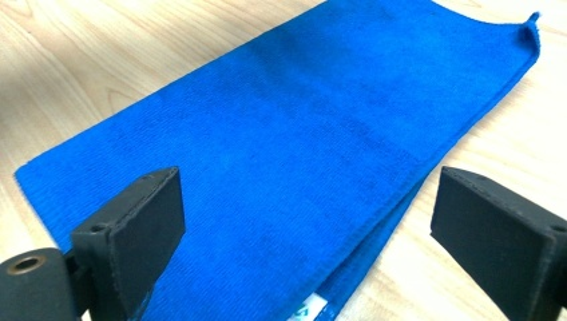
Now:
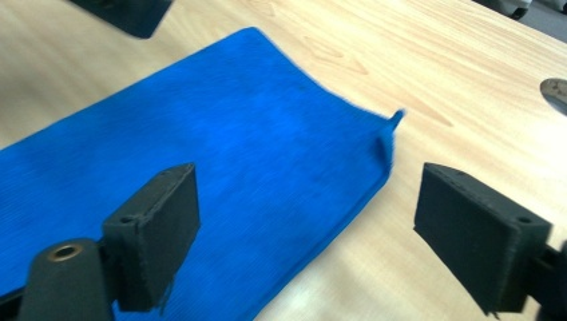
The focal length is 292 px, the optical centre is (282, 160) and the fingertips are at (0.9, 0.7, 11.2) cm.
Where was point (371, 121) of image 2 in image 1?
[505, 28]
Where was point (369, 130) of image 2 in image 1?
[506, 33]
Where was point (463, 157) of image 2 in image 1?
out of view
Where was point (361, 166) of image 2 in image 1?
[506, 57]
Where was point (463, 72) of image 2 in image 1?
out of view
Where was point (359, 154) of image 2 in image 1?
[502, 49]
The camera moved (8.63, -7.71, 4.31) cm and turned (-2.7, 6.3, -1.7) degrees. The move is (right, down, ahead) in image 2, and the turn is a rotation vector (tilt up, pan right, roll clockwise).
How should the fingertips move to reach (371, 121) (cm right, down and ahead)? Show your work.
Same point in image 1: (505, 28)
Lens distortion: small
With the camera's turn undone = (505, 28) rotated by (2.7, -6.3, 1.7) degrees = (466, 28)
Shift in x = 466 - 371 = 95 px
Pixels from centre = 466 - 282 = 184 px
Depth = (focal length * move right - pixels from centre * move ahead) / shift = (292 * 8.63 - 184 * 4.31) / 95 = (2519.96 - 793.04) / 95 = 1726.92 / 95 = 18.2 cm
Right of the camera = (x - centre x) * depth / focal length = (371 - 282) * 18.2 / 292 = 5.5 cm
Down from the camera = (y - centre y) * depth / focal length = (121 - 160) * 18.2 / 292 = -2.4 cm
Offset = (right, down, depth) - fingertips = (5.5, -2.4, 18.2) - (0.9, 0.7, 11.2) = (4.6, -3.1, 7.0) cm
Between the fingers? no
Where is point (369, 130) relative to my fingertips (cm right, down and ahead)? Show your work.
Same point in image 1: (506, 33)
Lens distortion: small
With the camera's turn undone = (506, 33) rotated by (2.7, -6.3, 1.7) degrees = (466, 32)
Shift in y = 32 - 130 = -98 px
Pixels from centre = 32 - 160 = -128 px
Depth = (focal length * move down - pixels from centre * move ahead) / shift = (292 * (-7.71) - (-128) * 4.31) / (-98) = (-2251.32 - (-551.68)) / (-98) = -1699.64 / (-98) = 17.3 cm
Right of the camera = (x - centre x) * depth / focal length = (369 - 282) * 17.3 / 292 = 5.2 cm
Down from the camera = (y - centre y) * depth / focal length = (130 - 160) * 17.3 / 292 = -1.8 cm
Offset = (right, down, depth) - fingertips = (5.2, -1.8, 17.3) - (0.9, 0.7, 11.2) = (4.3, -2.5, 6.1) cm
Between the fingers? no
